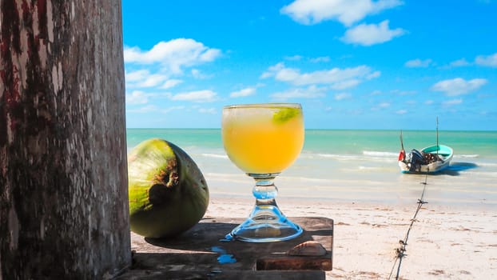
depth from camera for the cocktail glass
A. 52cm B. 89cm

B

Checking: how far is the green coconut from my camera right now?
A. 87cm B. 50cm

A

From where this photo was taken, how far away is point (118, 138)?
A. 84cm B. 46cm

A

Work out how far the green coconut seen at (164, 190) is from the cocktail glass seen at (263, 162).
A. 7cm B. 14cm

B

i need the depth for the glass base
A. 30cm B. 17cm C. 52cm D. 89cm

D

What's the range from the camera to point (54, 122)?
A. 81cm B. 135cm C. 49cm

A

How far does point (82, 111) lie from the point of view of this shot?
A. 139cm B. 48cm C. 82cm D. 28cm

C

Give me the range from the camera to point (280, 223).
A. 187cm B. 89cm C. 392cm D. 43cm

B

